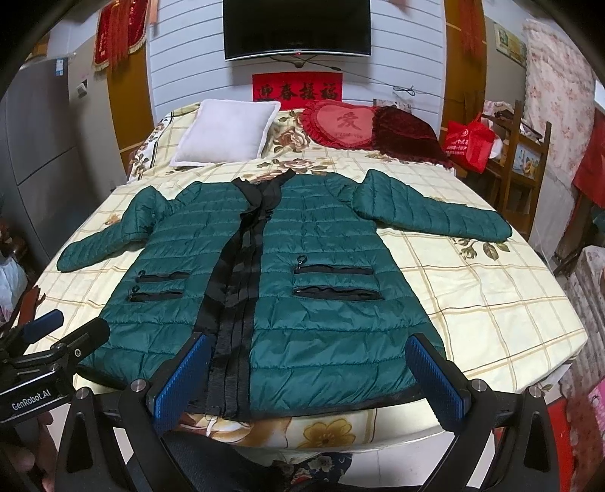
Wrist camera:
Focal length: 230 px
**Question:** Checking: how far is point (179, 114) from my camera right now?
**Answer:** Approximately 0.905 metres.

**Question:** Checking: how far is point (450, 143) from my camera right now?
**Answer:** Approximately 1.063 metres.

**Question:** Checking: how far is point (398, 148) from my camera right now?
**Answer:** Approximately 1.007 metres.

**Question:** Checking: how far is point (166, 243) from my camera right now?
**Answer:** Approximately 0.375 metres.

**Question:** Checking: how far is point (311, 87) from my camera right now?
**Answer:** Approximately 0.990 metres.

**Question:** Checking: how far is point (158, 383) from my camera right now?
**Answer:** Approximately 0.063 metres.

